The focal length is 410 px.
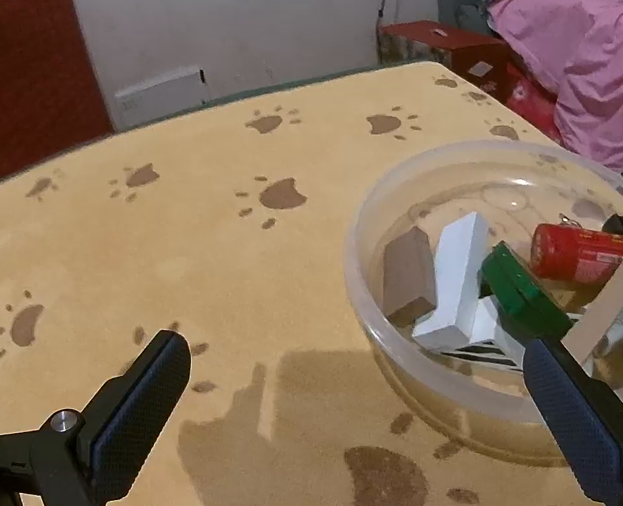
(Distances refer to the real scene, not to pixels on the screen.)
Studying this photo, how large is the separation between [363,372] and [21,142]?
94.2 centimetres

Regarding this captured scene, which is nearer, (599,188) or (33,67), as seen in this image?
(599,188)

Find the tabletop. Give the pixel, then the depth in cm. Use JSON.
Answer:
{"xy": [157, 272], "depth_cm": 28.9}

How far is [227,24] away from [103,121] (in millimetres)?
630

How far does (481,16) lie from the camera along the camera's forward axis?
1.317m

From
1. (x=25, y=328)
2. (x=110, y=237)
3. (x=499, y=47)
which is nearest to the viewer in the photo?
(x=25, y=328)

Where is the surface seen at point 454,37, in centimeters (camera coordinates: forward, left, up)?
(127.2, -51.5, 79.2)

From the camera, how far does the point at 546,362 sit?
8.9cm

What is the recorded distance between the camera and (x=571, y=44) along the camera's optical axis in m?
0.938

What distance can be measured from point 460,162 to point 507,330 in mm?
164

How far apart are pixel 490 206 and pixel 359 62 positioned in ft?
5.165

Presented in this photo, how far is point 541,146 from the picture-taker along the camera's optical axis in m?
0.282

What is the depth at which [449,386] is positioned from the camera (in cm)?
16.2

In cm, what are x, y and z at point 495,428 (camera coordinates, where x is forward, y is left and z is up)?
(17.2, -8.8, -8.9)

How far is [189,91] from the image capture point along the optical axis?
61.65 inches

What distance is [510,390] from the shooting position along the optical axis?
0.606ft

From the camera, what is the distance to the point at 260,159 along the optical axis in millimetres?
377

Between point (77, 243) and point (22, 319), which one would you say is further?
point (77, 243)
